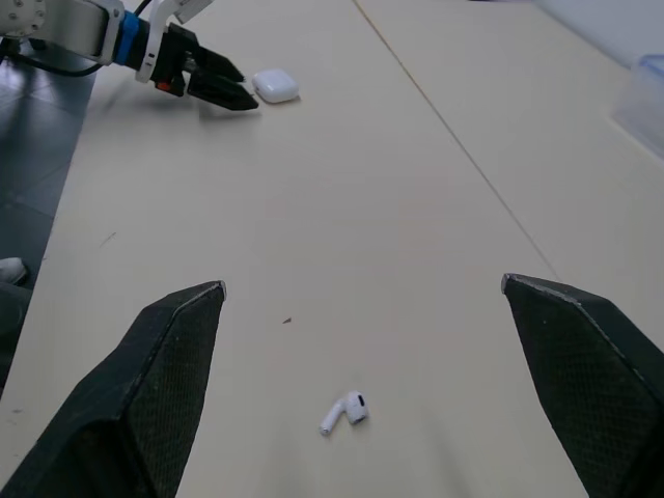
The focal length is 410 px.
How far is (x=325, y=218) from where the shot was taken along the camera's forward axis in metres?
0.345

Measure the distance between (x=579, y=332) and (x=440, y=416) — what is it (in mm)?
193

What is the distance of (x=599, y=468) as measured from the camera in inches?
2.67

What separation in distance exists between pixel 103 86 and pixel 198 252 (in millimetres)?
265

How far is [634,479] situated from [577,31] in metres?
0.883

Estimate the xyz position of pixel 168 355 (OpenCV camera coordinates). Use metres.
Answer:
(-0.028, 0.018, 0.069)

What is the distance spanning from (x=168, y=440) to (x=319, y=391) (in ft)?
0.618

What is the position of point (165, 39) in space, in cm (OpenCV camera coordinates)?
(-16.2, -20.5, 39.2)

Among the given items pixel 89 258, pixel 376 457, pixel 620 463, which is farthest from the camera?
pixel 89 258

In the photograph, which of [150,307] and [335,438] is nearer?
[150,307]

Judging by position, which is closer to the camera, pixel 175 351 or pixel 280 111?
pixel 175 351

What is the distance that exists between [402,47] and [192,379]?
0.621m

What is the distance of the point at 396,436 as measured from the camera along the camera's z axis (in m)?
0.234

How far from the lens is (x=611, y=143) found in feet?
1.580

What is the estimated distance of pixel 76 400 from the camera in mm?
59

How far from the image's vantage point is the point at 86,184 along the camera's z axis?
1.123 feet

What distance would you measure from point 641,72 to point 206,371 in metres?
0.599

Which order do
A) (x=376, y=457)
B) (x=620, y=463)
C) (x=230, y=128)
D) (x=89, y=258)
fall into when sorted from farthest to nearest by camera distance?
1. (x=230, y=128)
2. (x=89, y=258)
3. (x=376, y=457)
4. (x=620, y=463)

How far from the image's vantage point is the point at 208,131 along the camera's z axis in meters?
0.408

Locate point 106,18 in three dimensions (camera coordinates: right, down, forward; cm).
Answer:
(-20.8, -21.5, 37.2)

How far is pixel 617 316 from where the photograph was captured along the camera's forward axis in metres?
0.071

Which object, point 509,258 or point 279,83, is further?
point 279,83

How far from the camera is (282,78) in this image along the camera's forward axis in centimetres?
46.3
